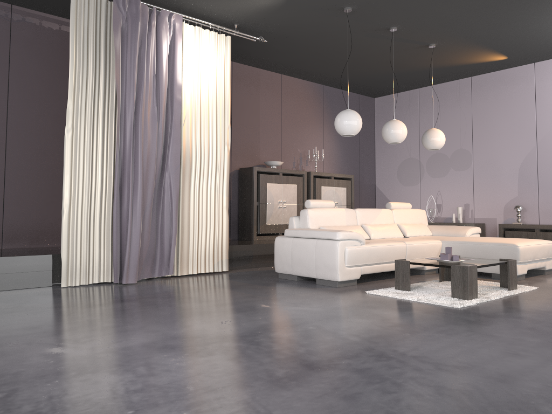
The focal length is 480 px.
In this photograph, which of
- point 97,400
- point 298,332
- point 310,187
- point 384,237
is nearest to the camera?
point 97,400

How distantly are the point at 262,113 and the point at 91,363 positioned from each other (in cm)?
577

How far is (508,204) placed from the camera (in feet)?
24.5

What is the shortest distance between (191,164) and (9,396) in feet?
12.2

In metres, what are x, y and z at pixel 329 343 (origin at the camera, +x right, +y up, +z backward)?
(0.29, -0.86, -2.59)

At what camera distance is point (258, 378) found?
80.0 inches

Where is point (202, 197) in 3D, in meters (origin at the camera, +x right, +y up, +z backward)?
(-0.84, -0.16, -5.48)

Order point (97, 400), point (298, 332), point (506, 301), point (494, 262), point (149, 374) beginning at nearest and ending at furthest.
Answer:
point (97, 400) → point (149, 374) → point (298, 332) → point (506, 301) → point (494, 262)

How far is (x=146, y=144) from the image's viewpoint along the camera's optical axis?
4861 millimetres

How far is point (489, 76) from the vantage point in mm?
7779

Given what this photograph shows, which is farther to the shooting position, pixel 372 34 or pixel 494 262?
pixel 372 34

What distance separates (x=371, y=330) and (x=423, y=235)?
368cm

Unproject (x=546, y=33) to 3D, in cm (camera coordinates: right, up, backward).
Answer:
(344, 191, -608)

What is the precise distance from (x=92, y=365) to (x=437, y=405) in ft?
4.93

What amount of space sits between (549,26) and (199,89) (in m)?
4.33

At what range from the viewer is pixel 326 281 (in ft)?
15.2

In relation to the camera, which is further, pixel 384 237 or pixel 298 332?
pixel 384 237

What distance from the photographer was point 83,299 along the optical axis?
384cm

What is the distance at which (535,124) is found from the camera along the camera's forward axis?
7.21 m

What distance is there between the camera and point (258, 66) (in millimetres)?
7508

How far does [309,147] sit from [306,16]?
299 cm

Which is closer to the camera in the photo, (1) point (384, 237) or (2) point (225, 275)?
(2) point (225, 275)

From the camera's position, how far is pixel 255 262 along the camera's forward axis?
241 inches
